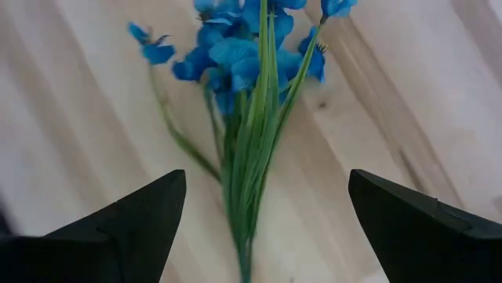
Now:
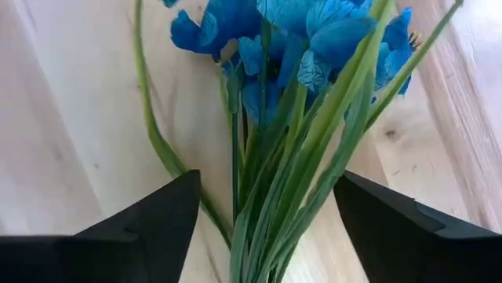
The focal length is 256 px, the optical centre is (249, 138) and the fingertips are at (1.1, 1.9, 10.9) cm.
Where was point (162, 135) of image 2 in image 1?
[176, 128]
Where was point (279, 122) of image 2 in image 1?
[235, 113]
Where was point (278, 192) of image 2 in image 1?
[240, 153]
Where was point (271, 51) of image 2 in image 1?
[225, 74]
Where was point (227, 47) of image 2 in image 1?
[204, 73]
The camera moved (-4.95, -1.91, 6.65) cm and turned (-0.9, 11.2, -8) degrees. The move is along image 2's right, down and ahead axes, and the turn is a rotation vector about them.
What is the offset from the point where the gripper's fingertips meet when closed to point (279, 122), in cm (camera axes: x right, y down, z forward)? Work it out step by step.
Match in image 1: (235, 113)
Lens distortion: small
Without the rotation = (235, 113) rotated by (0.9, -11.2, 8) degrees = (188, 103)
Parallax in x = 188 - 279 = -91 px
Pixels from centre = 188 - 249 = -61 px
Depth = (focal length * move right - pixels from centre * move ahead) / parallax = (256 * (-4.95) - (-61) * 6.65) / (-91) = (-1267.2 - (-405.65)) / (-91) = -861.55 / (-91) = 9.5 cm
Right of the camera = (x - centre x) * depth / focal length = (279 - 249) * 9.5 / 256 = 1.1 cm
Down from the camera = (y - centre y) * depth / focal length = (122 - 138) * 9.5 / 256 = -0.6 cm
Offset = (right, down, depth) - fingertips = (1.1, -0.6, 9.5) - (1.1, 1.9, 10.9) = (0.0, -2.5, -1.4) cm
Between the fingers? no
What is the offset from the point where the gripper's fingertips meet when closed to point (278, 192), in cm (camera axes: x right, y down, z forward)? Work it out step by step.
Match in image 1: (240, 153)
Lens distortion: small
Without the rotation = (240, 153) rotated by (0.9, -11.2, 8) degrees = (187, 144)
Parallax in x = 187 - 278 = -91 px
Pixels from centre = 187 - 249 = -62 px
Depth = (focal length * move right - pixels from centre * move ahead) / parallax = (256 * (-4.95) - (-62) * 6.65) / (-91) = (-1267.2 - (-412.3)) / (-91) = -854.9 / (-91) = 9.4 cm
Right of the camera = (x - centre x) * depth / focal length = (278 - 249) * 9.4 / 256 = 1.1 cm
Down from the camera = (y - centre y) * depth / focal length = (192 - 138) * 9.4 / 256 = 2.0 cm
Offset = (right, down, depth) - fingertips = (1.1, 2.0, 9.4) - (1.1, 1.9, 10.9) = (0.0, 0.1, -1.5) cm
Between the fingers? yes
